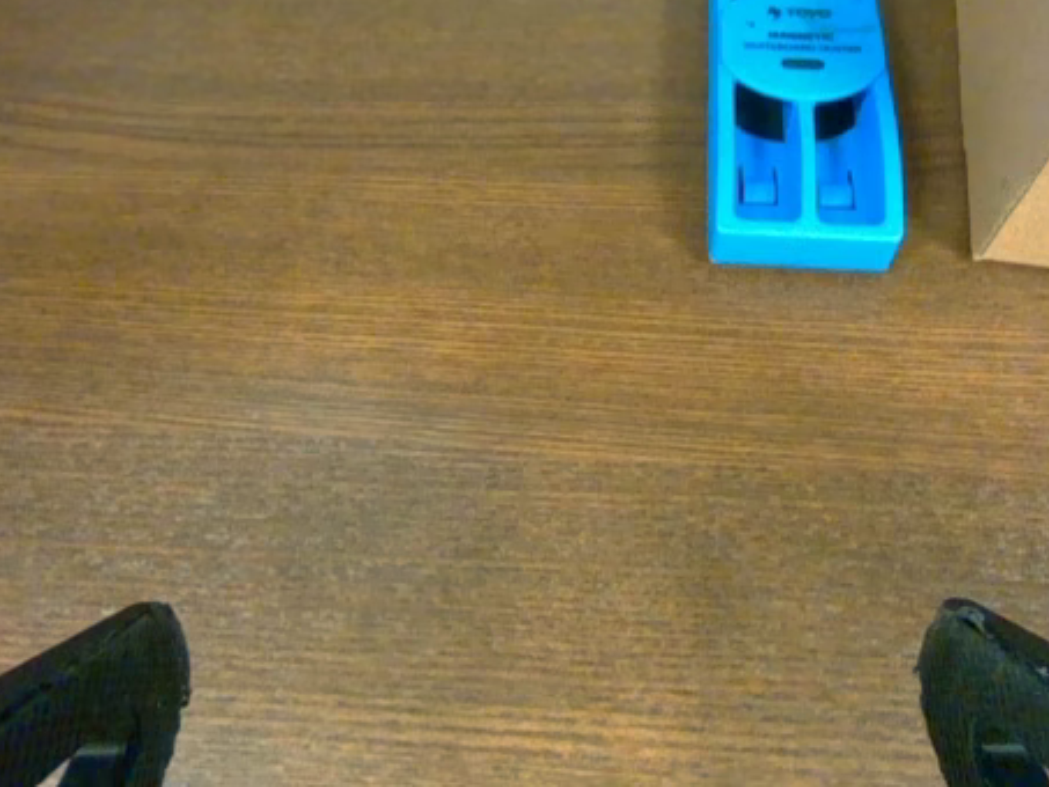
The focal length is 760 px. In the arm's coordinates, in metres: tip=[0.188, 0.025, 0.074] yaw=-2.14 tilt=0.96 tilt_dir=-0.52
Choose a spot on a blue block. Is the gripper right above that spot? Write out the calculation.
Blue block: at (807, 105)
Spot straight below the gripper: (580, 703)
Offset right in the picture: about 0.069 m
Offset up in the picture: about 0.162 m
Picture right, in the arm's axes = (cos(yaw), sin(yaw)) = (cos(-2.14), sin(-2.14)) = (-0.539, -0.842)
Picture up, in the arm's axes = (-sin(yaw), cos(yaw)) = (0.842, -0.539)
Move = offset right * picture right + offset up * picture up = 0.069 * (-0.539, -0.842) + 0.162 * (0.842, -0.539) = (0.099, -0.145) m
Target = tip + move = (0.188, 0.025) + (0.099, -0.145) = (0.287, -0.120) m
Distance to move = sqrt(0.099^2 + (-0.145)^2) = 0.176 m
Lined up (within 0.02 m)? 0.176 >= 0.02, so no
